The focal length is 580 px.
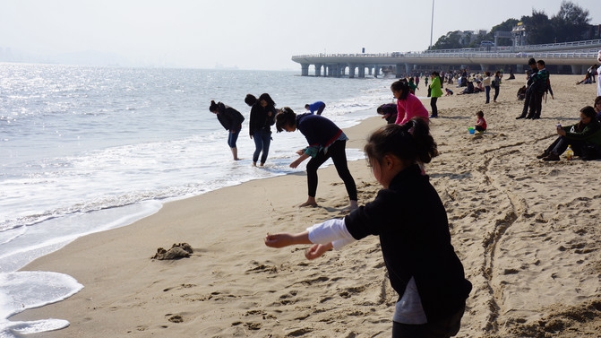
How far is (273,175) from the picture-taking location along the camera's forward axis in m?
11.1

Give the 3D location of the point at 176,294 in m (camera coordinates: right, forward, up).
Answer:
(-1.04, 4.89, -1.05)

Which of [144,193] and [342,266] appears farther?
[144,193]

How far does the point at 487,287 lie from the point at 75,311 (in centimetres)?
324

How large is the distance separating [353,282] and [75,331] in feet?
7.08

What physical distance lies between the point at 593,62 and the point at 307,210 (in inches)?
2120

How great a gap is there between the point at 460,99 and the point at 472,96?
179cm

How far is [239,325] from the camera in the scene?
163 inches

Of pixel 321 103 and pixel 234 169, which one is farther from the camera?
pixel 234 169

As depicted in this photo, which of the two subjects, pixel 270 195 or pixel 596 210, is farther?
pixel 270 195

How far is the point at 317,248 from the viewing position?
257 centimetres

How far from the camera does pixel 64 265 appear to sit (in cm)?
596

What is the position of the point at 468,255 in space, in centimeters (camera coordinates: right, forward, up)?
(144, 497, -74)

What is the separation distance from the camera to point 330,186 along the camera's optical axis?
922cm

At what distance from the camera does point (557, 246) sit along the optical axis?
4.89 meters

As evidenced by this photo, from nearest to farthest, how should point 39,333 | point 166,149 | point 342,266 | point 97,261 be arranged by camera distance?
1. point 39,333
2. point 342,266
3. point 97,261
4. point 166,149

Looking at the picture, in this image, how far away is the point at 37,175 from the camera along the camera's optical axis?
11539 mm

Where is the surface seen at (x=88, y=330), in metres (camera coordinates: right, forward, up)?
(-1.58, 4.34, -1.20)

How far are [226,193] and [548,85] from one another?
533 inches

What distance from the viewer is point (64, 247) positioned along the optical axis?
6578mm

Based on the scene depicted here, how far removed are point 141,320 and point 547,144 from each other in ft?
28.2

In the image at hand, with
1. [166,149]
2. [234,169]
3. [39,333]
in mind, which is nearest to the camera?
[39,333]

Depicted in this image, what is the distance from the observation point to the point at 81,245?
6.68 meters
